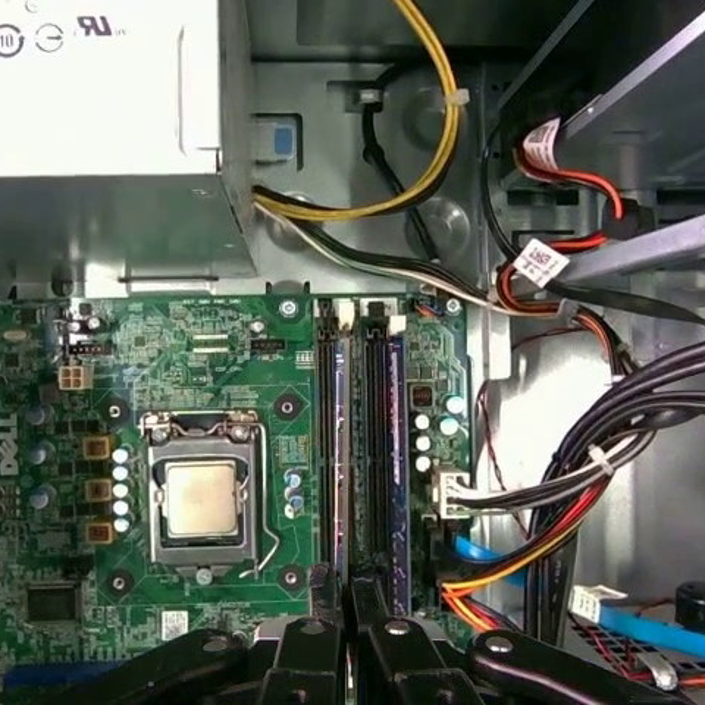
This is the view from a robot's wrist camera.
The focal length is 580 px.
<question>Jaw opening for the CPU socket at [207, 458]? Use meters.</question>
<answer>roughly 0.045 m</answer>
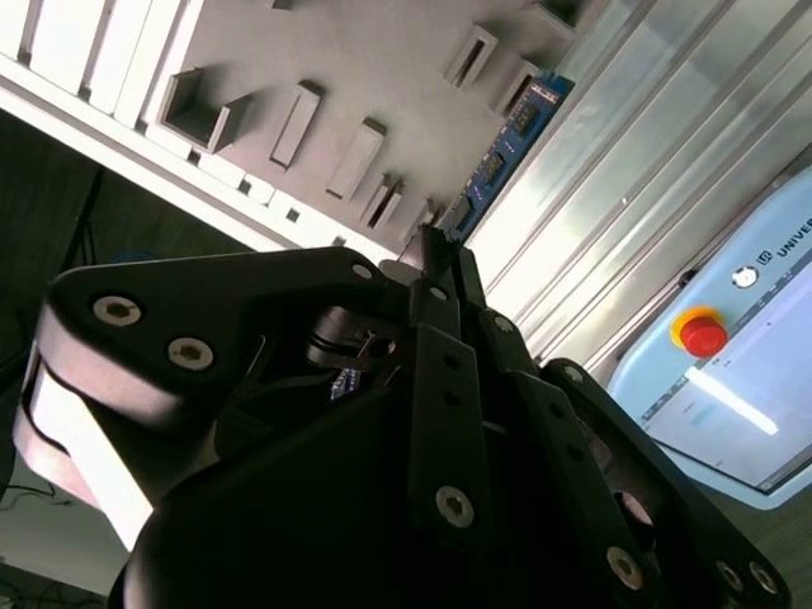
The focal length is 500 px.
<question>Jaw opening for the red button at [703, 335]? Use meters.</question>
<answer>roughly 0.027 m</answer>
